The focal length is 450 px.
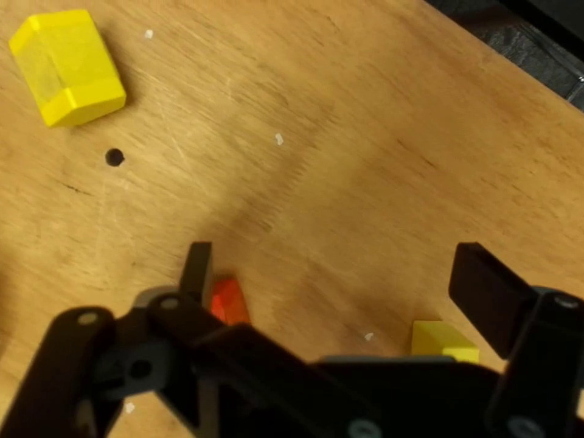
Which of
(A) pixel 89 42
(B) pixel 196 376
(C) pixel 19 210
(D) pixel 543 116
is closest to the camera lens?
(B) pixel 196 376

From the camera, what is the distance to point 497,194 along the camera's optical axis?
250 millimetres

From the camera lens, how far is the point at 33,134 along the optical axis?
219 mm

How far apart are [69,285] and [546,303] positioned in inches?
8.47

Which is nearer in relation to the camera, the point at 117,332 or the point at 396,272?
the point at 117,332

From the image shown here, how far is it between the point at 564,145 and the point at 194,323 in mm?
231

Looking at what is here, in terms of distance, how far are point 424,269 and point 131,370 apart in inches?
7.14

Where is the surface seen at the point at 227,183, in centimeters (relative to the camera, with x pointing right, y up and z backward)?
(-3.4, 1.9, -23.3)

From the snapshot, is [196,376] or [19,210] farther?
[19,210]

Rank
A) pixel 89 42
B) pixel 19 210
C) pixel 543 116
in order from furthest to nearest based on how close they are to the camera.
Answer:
pixel 543 116 → pixel 19 210 → pixel 89 42

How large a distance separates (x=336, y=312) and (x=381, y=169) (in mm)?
81

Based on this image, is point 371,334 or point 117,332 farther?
point 371,334

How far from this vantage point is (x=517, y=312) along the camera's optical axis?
0.425 feet

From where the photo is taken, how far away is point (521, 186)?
251 millimetres

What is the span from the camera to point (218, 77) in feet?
0.743

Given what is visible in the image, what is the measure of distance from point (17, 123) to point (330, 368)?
0.209 m

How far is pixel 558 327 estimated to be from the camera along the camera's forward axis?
10.3 cm

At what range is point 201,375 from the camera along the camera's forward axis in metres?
0.093

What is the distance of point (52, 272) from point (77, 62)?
111mm

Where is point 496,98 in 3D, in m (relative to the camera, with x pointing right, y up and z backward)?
(0.106, 0.063, -0.243)

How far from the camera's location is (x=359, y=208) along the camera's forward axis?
9.55 inches

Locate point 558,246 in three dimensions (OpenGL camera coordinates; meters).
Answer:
(0.145, -0.015, -0.257)

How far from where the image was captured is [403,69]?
0.236m
